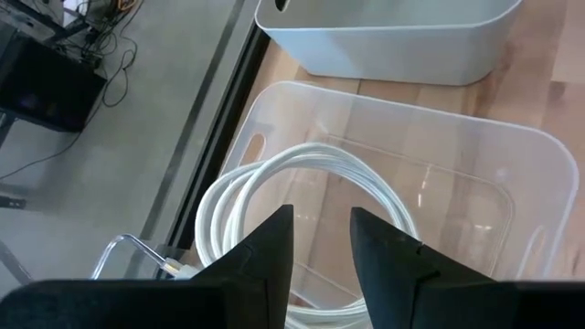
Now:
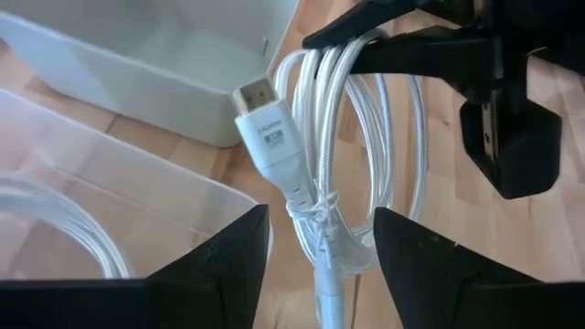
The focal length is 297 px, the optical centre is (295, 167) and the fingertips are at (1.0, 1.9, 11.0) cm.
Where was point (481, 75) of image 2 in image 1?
out of view
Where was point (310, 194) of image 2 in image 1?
out of view
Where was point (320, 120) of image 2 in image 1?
out of view
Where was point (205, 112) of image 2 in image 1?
[448, 51]
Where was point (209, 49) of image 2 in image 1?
out of view
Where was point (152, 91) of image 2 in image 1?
[394, 49]
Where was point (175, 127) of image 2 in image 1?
[412, 77]
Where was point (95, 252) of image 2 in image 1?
[376, 196]
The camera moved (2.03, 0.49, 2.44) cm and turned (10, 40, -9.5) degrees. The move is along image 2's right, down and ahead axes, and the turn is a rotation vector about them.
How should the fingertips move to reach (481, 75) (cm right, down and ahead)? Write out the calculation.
In image 1: out of view, so can't triangulate
Depth by eye ~ 12.7 cm
Right of the camera ~ 8.1 cm
Down from the camera ~ -4.0 cm
From the fingertips = (right, down, depth) - fingertips = (8.1, -4.0, 12.7) - (1.0, 1.9, 11.0) = (7.1, -5.9, 1.7) cm
Would the fingertips close on that exact spot? no
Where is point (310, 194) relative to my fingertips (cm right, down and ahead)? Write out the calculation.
In image 1: out of view, so can't triangulate
Depth by eye ~ 12.0 cm
Right of the camera = (x - centre x) * depth / focal length = (310 - 295) * 12.0 / 297 = 0.6 cm
Down from the camera = (y - centre y) * depth / focal length = (194 - 167) * 12.0 / 297 = 1.1 cm
From the fingertips = (right, down, depth) - fingertips = (0.6, 1.1, 12.0) - (1.0, 1.9, 11.0) = (-0.4, -0.8, 1.0) cm
Would the fingertips close on that exact spot? maybe
